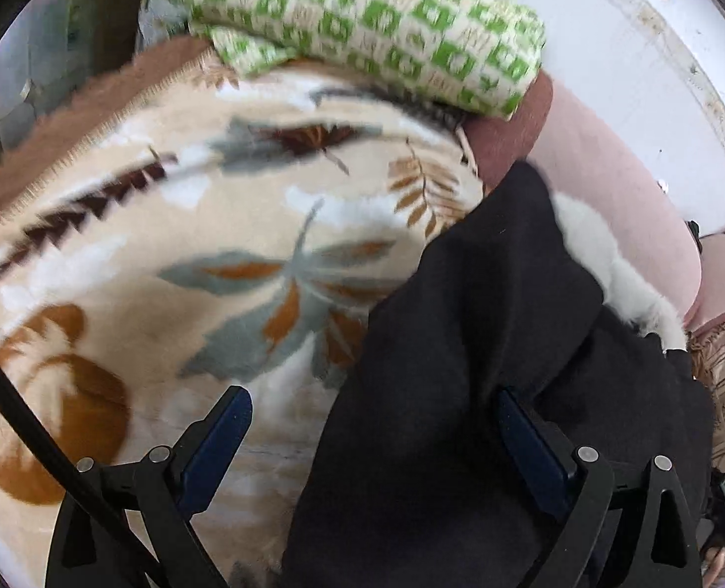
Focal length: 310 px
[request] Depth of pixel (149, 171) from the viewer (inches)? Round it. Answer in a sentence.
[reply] Looking through the camera, pixel (149, 171) is about 7 inches away.
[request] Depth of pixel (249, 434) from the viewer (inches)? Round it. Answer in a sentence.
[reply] Looking through the camera, pixel (249, 434) is about 5 inches away.
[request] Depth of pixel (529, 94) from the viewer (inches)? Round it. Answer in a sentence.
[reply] Looking through the camera, pixel (529, 94) is about 13 inches away.
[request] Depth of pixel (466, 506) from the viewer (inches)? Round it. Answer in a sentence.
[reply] Looking through the camera, pixel (466, 506) is about 3 inches away.
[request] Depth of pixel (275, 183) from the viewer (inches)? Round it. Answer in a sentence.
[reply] Looking through the camera, pixel (275, 183) is about 9 inches away.
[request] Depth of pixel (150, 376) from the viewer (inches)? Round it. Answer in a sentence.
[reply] Looking through the camera, pixel (150, 376) is about 5 inches away.
